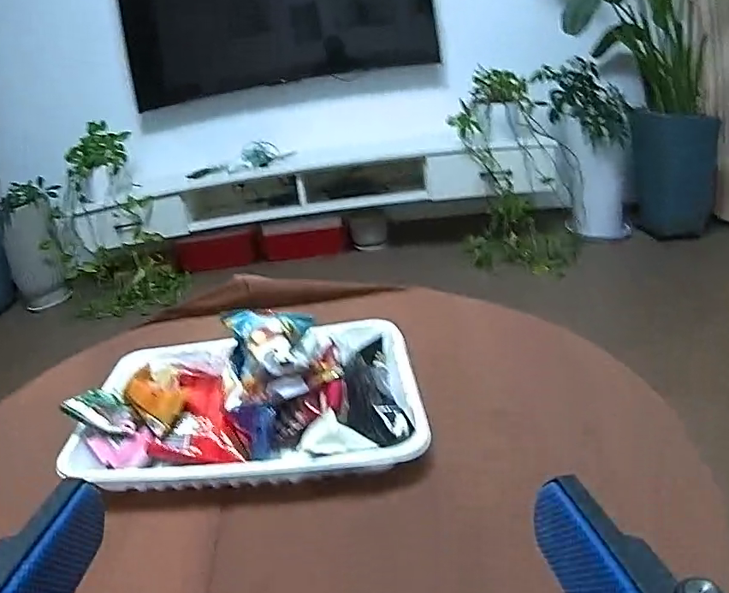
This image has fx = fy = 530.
### Give me the range from the camera to the spot at pixel (607, 24). A rough figure will do.
I'd say 2.0 metres.

### Give me the range from the camera to the spot at pixel (287, 495). A rough figure will do.
I'd say 0.3 metres.

### Give me the range from the camera to the spot at pixel (670, 29). A rough figure will do.
I'd say 1.8 metres.

### Give me the range from the camera to the spot at pixel (551, 129). A rough figure will do.
I'd say 2.0 metres.

### Give me the range from the camera to the spot at pixel (277, 97). A rough figure will do.
I'd say 2.1 metres.

### Give me the range from the camera to the spot at pixel (571, 149). A rough figure will do.
I'd say 2.0 metres.

### How far does the spot at pixel (670, 29) sit from the spot at pixel (631, 546)? A rough figure will do.
I get 2.4 metres.

